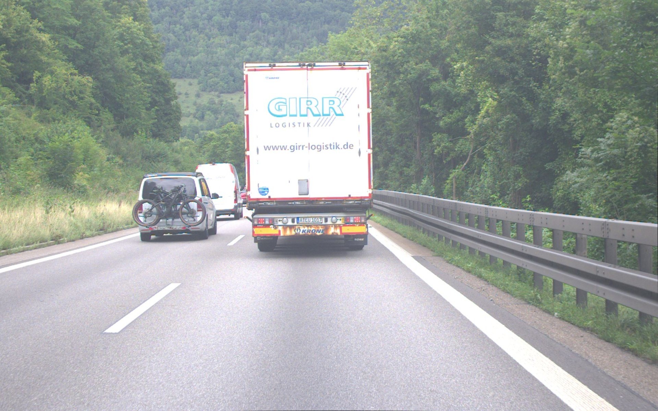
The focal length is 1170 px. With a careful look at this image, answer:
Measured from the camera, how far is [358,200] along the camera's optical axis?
75.1 ft

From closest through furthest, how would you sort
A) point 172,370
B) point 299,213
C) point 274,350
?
point 172,370, point 274,350, point 299,213

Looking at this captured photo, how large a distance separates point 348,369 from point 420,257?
47.7ft

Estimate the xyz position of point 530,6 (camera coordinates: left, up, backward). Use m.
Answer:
(-7.53, 7.16, -43.43)

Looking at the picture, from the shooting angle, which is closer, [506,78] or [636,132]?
[636,132]

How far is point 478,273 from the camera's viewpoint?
20.2 m

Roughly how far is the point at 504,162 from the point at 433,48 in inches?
647

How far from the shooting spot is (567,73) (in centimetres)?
4049

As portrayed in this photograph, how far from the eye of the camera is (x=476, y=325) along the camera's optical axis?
1269 centimetres

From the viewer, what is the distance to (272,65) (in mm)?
22781

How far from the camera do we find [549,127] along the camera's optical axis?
41350 mm

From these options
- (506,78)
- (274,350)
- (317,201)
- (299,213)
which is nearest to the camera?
(274,350)

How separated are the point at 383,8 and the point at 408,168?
10.9 metres

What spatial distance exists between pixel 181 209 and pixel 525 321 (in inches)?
773

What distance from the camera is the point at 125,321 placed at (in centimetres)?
1302

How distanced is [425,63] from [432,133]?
9462mm

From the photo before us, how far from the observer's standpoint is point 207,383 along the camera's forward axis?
8853mm

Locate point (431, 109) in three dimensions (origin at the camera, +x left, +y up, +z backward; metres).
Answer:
(-6.13, 5.38, -68.80)

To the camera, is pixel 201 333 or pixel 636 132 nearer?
pixel 201 333

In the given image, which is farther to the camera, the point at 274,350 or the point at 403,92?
the point at 403,92

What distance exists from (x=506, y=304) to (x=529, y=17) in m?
30.0

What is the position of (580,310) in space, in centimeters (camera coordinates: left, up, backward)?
(-283, -122, -1313)

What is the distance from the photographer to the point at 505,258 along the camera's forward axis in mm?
17599
